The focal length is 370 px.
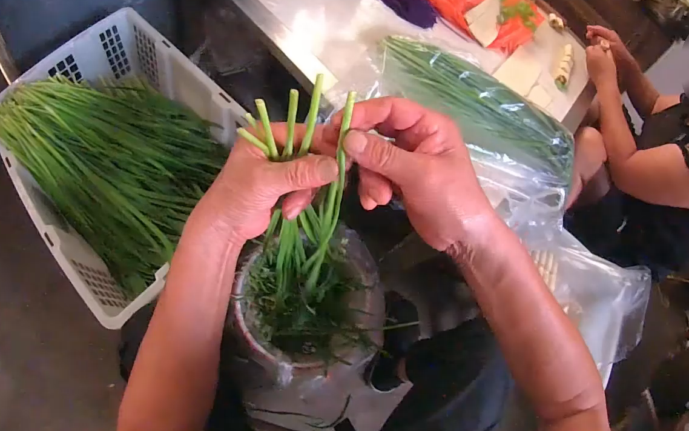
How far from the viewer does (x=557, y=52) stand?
0.72m

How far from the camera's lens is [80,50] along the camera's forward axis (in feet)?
1.60

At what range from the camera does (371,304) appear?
2.126ft

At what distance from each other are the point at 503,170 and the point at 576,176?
39.1cm

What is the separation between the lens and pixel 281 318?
618mm

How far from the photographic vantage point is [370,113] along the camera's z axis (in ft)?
0.82

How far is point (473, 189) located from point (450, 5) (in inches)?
20.28

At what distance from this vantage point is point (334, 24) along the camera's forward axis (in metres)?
0.53

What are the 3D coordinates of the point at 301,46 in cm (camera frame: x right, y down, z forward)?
(-5.9, -23.9, 48.7)

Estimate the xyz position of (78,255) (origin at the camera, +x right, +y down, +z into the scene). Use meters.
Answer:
(-0.359, 0.066, 0.413)

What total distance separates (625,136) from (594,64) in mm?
182

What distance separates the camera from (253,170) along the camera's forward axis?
0.863 feet

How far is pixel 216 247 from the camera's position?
287 mm

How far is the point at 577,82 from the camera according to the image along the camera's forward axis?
0.69 m

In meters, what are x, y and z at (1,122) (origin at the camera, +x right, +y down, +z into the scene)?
(-0.526, -0.123, 0.374)
